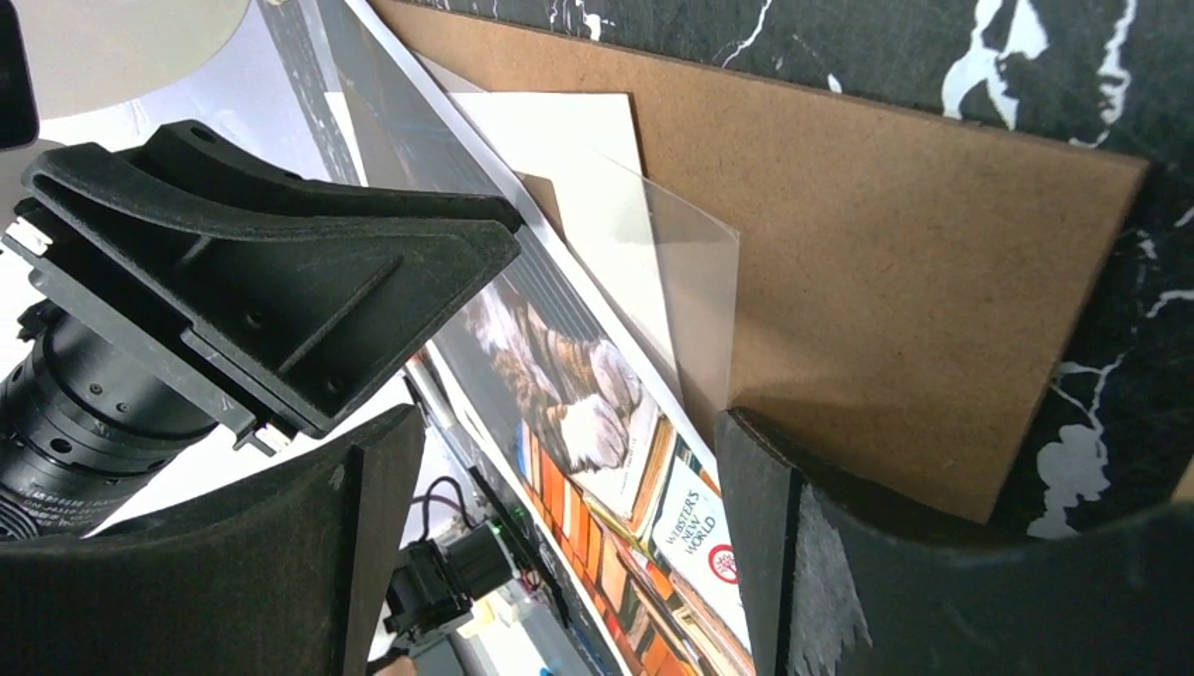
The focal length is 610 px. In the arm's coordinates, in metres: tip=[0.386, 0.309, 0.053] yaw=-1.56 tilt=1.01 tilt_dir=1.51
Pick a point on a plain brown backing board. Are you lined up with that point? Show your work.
Plain brown backing board: at (927, 224)
Going straight down, the gripper lands at: (677, 360)
Offset right in the image: about 0.046 m
Offset up in the image: about 0.071 m
Image right, in the arm's axes = (cos(yaw), sin(yaw)) = (cos(-1.56), sin(-1.56)) = (0.011, -1.000)
Image up, in the arm's axes = (-sin(yaw), cos(yaw)) = (1.000, 0.011)
Move = offset right * image right + offset up * image up = 0.046 * (0.011, -1.000) + 0.071 * (1.000, 0.011) = (0.072, -0.045) m
Goal = tip + move = (0.386, 0.309) + (0.072, -0.045) = (0.458, 0.264) m
Length of the move = sqrt(0.072^2 + (-0.045)^2) = 0.085 m
Lined up (within 0.02 m)? 0.085 >= 0.02, so no
